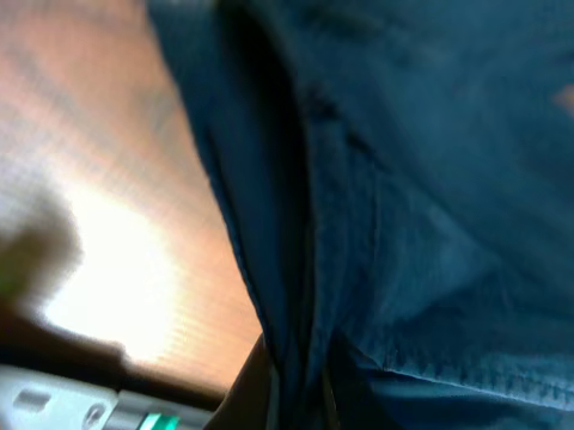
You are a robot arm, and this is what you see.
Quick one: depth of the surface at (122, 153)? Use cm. 23.8 cm
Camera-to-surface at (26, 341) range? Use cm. 24.3 cm
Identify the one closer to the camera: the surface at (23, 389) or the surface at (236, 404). the surface at (236, 404)
